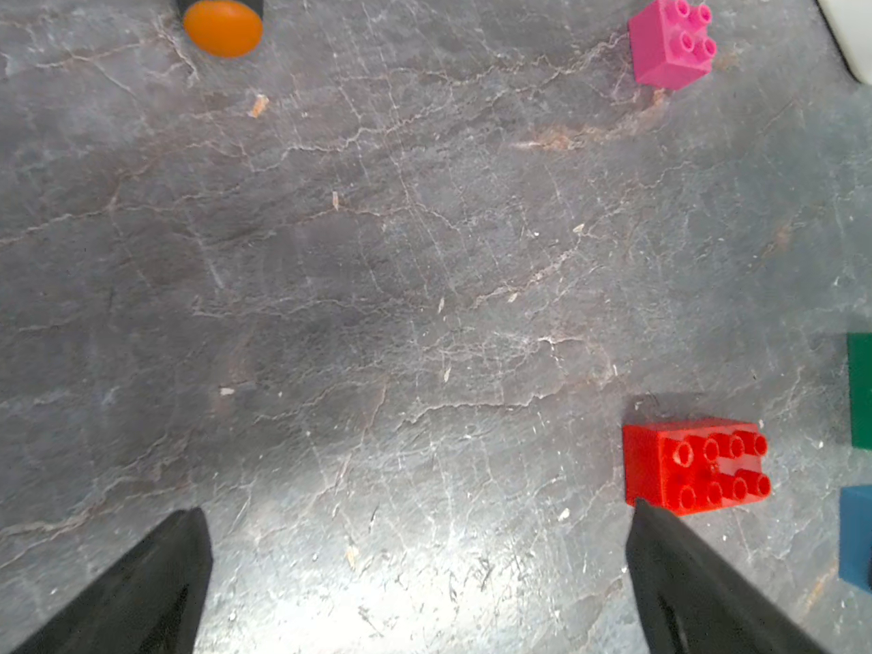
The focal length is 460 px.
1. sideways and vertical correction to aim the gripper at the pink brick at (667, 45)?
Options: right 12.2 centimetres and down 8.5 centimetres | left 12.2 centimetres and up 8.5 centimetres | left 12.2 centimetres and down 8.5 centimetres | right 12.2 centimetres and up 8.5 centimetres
right 12.2 centimetres and up 8.5 centimetres
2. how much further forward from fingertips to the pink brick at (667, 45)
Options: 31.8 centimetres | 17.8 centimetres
17.8 centimetres
